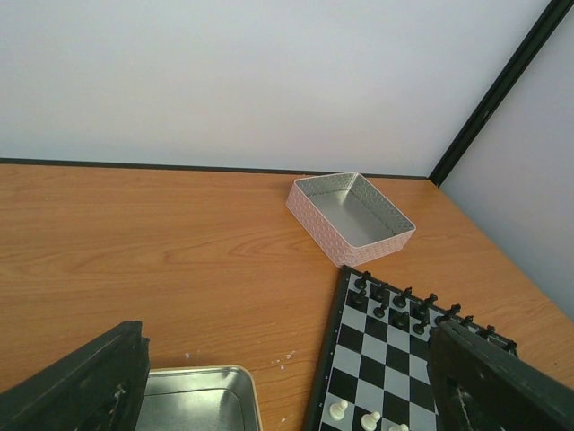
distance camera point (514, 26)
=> 27.9 in
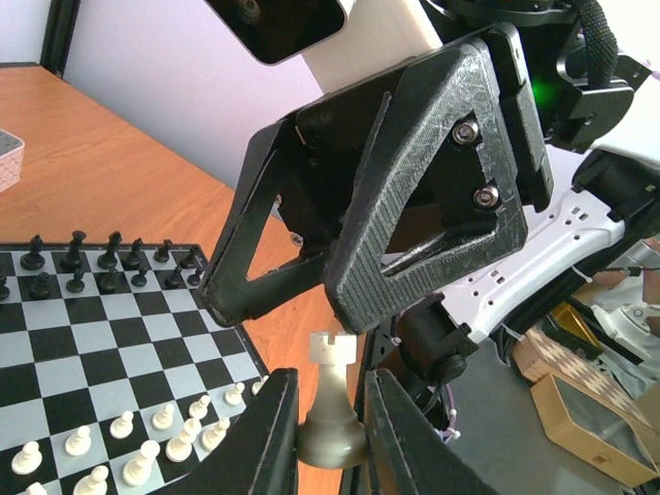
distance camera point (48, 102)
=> 24.7 in
